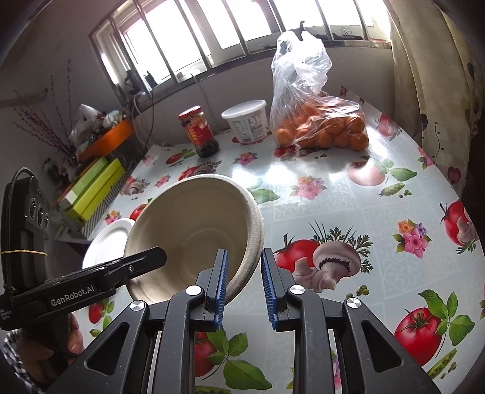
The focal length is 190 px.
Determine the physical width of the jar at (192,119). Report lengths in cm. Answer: about 5.7 cm
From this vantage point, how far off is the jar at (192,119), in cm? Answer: about 41.7 cm
